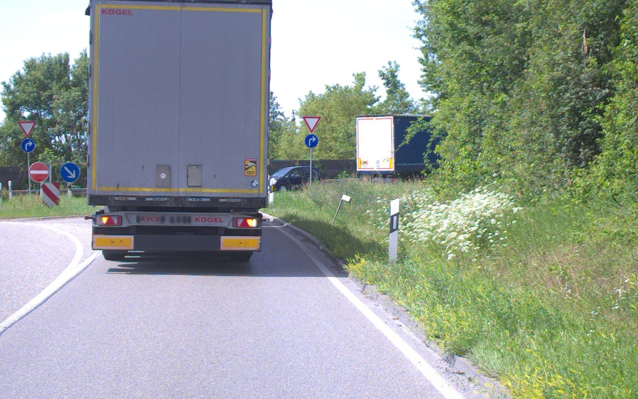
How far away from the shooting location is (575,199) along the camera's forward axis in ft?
70.4

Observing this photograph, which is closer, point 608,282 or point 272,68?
point 608,282

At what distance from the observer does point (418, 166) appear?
225ft

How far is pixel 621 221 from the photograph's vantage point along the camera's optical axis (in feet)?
60.9

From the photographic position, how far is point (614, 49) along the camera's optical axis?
899 inches

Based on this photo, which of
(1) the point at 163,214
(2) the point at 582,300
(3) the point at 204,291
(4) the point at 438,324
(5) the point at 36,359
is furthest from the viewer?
(1) the point at 163,214

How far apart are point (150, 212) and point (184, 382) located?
11.5m

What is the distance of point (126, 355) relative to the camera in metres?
10.9

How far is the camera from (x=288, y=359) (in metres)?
10.9

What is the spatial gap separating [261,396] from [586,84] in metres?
14.5

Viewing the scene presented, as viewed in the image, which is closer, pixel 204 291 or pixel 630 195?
pixel 204 291

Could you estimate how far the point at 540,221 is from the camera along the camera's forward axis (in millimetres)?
21944

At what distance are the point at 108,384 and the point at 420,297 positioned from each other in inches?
202

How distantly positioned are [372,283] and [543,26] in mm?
11684

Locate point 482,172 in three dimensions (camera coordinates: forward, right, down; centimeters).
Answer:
(3288, 406, -67)

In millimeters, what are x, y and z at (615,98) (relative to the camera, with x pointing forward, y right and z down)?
(21837, 4883, -1657)

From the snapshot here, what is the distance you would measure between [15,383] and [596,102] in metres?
14.7

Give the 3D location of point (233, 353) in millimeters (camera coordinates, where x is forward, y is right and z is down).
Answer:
(11001, -709, 1274)

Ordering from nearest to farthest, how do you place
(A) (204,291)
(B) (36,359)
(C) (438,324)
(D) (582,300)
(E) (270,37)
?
(B) (36,359)
(C) (438,324)
(D) (582,300)
(A) (204,291)
(E) (270,37)

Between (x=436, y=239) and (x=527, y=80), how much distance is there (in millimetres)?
7104

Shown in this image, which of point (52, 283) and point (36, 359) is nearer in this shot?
point (36, 359)

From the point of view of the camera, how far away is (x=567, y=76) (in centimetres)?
2261

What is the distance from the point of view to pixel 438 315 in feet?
39.0
